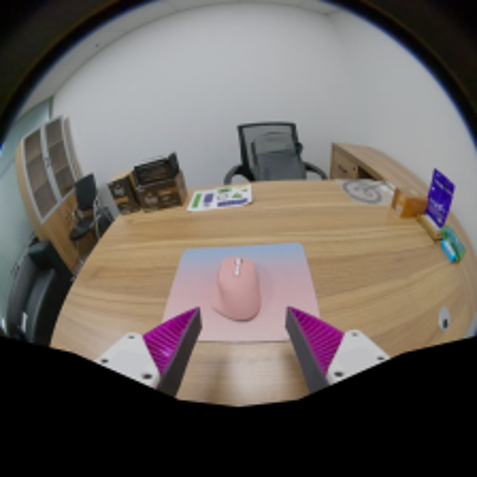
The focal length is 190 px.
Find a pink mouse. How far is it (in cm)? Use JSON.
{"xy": [235, 294], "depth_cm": 27.4}
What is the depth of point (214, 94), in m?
1.271
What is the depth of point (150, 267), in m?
0.391
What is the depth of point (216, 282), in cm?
33.9
